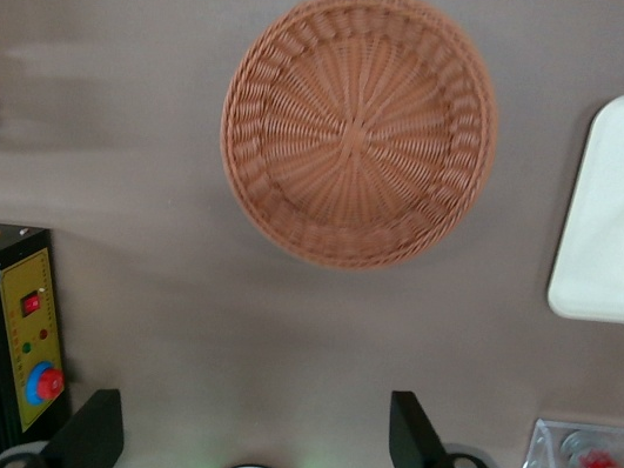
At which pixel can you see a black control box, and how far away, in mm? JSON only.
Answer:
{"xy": [21, 340], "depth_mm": 554}

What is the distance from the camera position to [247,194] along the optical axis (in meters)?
0.526

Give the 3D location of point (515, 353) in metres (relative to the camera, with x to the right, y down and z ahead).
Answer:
(0.273, 0.161, 0.616)

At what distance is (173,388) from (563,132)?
24.43 inches

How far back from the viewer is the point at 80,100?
1.827ft

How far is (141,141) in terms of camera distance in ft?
1.860

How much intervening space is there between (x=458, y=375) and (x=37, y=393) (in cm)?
57.9

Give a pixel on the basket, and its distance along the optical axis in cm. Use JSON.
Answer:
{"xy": [360, 126], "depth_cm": 53.3}

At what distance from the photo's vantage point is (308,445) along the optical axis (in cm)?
68.3

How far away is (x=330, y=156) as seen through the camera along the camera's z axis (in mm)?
546

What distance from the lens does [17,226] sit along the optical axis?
0.595m

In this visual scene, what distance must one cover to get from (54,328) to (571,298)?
69.8cm

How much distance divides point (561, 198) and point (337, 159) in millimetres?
270

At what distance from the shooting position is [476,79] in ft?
1.535

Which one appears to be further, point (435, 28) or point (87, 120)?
point (87, 120)

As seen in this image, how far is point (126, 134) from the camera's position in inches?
22.27

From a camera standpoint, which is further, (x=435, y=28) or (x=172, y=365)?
(x=172, y=365)

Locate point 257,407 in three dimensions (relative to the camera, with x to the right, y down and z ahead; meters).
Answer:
(-0.081, 0.260, 0.669)

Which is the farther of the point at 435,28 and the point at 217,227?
the point at 217,227
